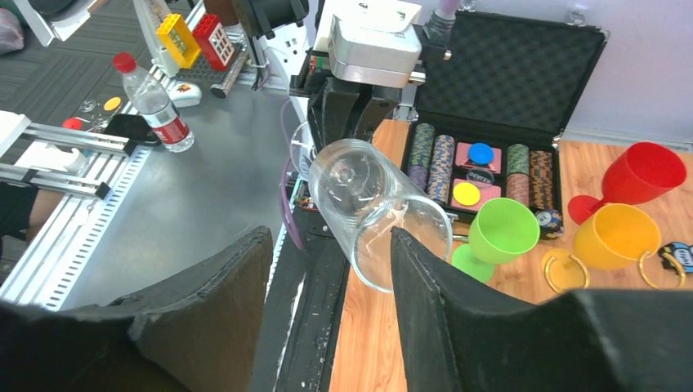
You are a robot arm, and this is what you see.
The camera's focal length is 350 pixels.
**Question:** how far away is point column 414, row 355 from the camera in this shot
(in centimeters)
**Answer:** Looking through the camera, point column 414, row 355 is about 9.6 centimeters away.

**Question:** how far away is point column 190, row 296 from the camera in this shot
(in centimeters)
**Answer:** Looking through the camera, point column 190, row 296 is about 7.8 centimeters away.

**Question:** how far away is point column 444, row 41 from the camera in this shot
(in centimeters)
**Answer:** Looking through the camera, point column 444, row 41 is about 17.7 centimeters away.

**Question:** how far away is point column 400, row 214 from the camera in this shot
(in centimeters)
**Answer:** Looking through the camera, point column 400, row 214 is about 15.9 centimeters away.

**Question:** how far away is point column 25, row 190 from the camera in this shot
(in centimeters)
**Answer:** Looking through the camera, point column 25, row 190 is about 82.8 centimeters away.

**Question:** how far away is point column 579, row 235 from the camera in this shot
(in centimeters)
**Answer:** Looking through the camera, point column 579, row 235 is about 50.8 centimeters away.

